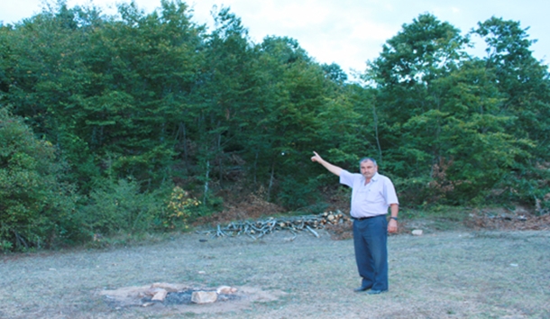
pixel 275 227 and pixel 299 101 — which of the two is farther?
pixel 299 101

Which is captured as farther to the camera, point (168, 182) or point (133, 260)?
point (168, 182)

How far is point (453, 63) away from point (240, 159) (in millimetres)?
10410

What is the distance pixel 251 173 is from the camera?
71.3ft

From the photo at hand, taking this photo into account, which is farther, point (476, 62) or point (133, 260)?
point (476, 62)

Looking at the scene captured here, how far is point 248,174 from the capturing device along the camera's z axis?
2173cm

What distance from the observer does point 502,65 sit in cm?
2302

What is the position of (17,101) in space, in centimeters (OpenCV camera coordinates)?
(-891, -201, 1653)

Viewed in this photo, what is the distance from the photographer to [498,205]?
17.3m

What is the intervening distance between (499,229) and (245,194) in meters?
10.5

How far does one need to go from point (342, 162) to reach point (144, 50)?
31.6 ft

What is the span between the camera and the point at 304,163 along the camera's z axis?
2105cm

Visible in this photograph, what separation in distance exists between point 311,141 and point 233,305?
611 inches

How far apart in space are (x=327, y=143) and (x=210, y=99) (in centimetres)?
510

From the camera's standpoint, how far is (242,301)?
5.62m

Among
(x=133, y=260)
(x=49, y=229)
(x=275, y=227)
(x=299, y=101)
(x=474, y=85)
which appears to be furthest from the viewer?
(x=299, y=101)

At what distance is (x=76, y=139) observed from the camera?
51.1 ft

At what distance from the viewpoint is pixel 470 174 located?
16.7 metres

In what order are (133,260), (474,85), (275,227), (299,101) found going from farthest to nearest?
1. (299,101)
2. (474,85)
3. (275,227)
4. (133,260)

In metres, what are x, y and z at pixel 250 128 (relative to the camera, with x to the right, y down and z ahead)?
(-1.07, -1.34, 20.56)

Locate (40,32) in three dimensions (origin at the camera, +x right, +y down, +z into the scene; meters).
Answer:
(-8.17, -4.41, 16.61)

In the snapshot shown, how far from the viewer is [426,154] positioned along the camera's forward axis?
16.8 meters

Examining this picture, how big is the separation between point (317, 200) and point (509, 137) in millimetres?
7628
